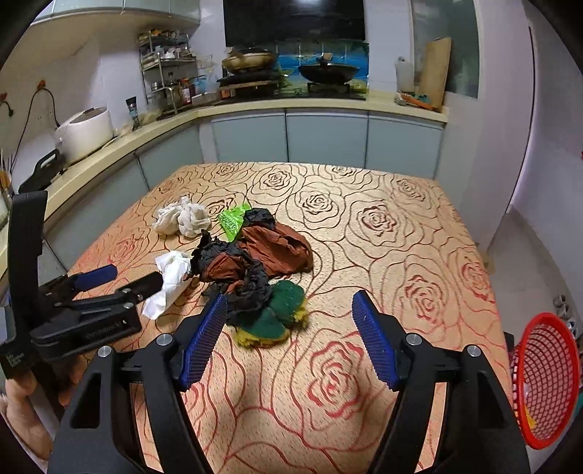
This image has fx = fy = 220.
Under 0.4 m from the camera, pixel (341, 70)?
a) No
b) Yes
a) No
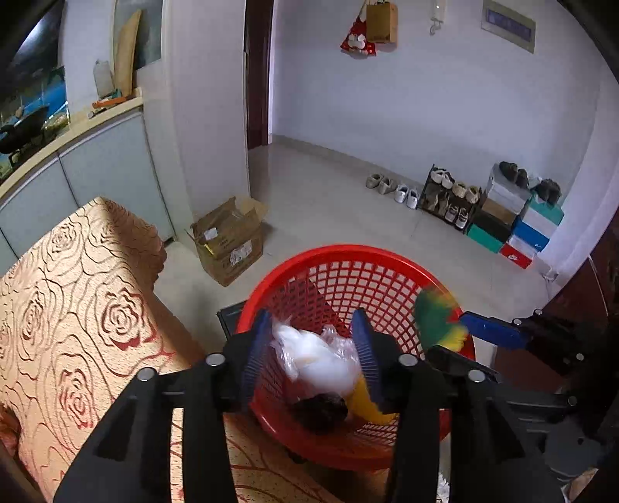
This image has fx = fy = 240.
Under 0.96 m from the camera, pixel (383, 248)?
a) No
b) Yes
a) No
